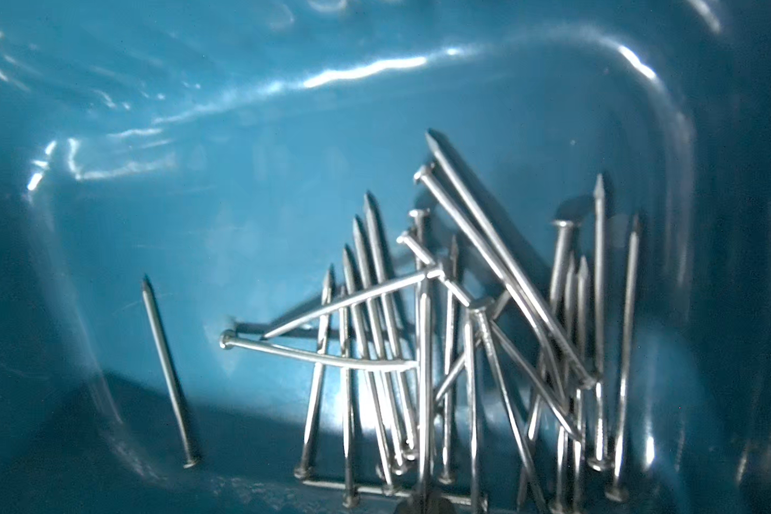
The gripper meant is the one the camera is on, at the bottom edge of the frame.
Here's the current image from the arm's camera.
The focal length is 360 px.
* **end effector aim correction toward the single nail seen at 425,377:** Right by 0 centimetres and up by 2 centimetres
* **distance from camera to the single nail seen at 425,377:** 11 centimetres
